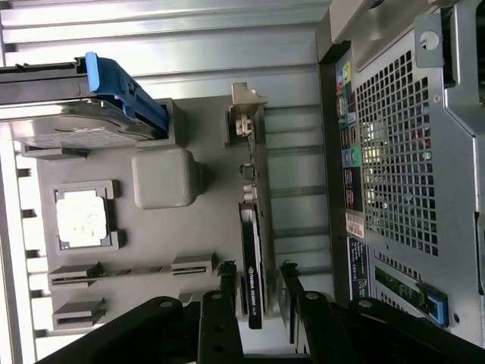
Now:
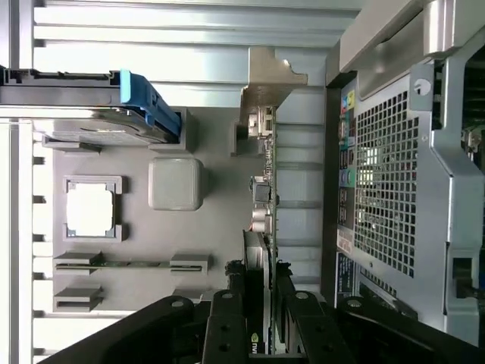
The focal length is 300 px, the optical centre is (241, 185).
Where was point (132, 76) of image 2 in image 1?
[99, 60]
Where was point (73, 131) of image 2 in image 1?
[49, 134]
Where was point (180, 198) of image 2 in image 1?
[170, 193]
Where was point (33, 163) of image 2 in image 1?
[18, 175]
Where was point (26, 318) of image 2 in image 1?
[28, 338]
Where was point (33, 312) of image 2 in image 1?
[35, 331]
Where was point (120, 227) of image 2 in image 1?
[115, 233]
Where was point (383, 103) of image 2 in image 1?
[384, 69]
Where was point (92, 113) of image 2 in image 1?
[62, 108]
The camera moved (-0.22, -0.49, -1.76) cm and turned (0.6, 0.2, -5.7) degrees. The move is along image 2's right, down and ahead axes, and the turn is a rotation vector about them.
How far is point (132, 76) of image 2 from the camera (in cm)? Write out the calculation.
Match in image 1: (99, 60)
Lens distortion: small
Corrected for the turn = (99, 60) rotated by (-0.6, -0.2, 5.7) degrees = (111, 50)
Parallax in y = 50 - 76 = -26 px
Pixels from centre = 50 - 185 = -135 px
Depth = (focal length · move down - pixels from centre · move ahead) / parallax = (300 · (-0.49) - (-135) · (-1.76)) / (-26) = (-147 - 237.6) / (-26) = -384.6 / (-26) = 14.8 cm
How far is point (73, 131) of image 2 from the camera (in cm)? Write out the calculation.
Match in image 1: (49, 134)
Lens distortion: small
Corrected for the turn = (49, 134) rotated by (-0.6, -0.2, 5.7) degrees = (54, 118)
Parallax in x = 54 - 73 = -19 px
Pixels from centre = 54 - 241 = -187 px
Depth = (focal length · move right - pixels from centre · move ahead) / parallax = (300 · (-0.22) - (-187) · (-1.76)) / (-19) = (-66 - 329.12) / (-19) = -395.12 / (-19) = 20.8 cm
